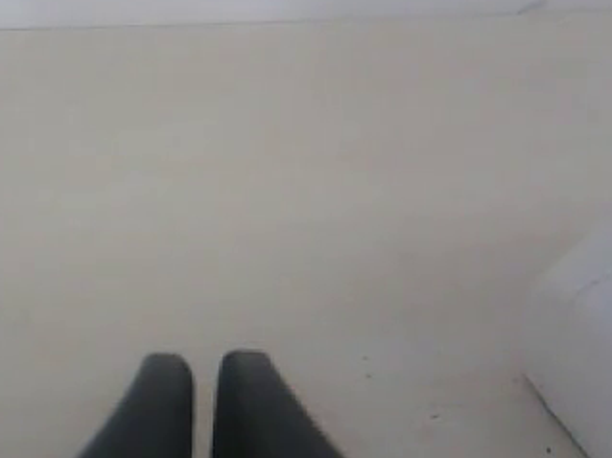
Out of the spot at pixel (x=45, y=238) and the spot at pixel (x=470, y=100), the one further from the camera is the spot at pixel (x=470, y=100).
Of the spot at pixel (x=401, y=384) and the spot at pixel (x=117, y=200), the one sitting further away is the spot at pixel (x=117, y=200).
The spot at pixel (x=401, y=384) and the spot at pixel (x=20, y=386) sit about 13.7 centimetres from each other.
The spot at pixel (x=317, y=296) sits 38.8 centimetres from the camera.
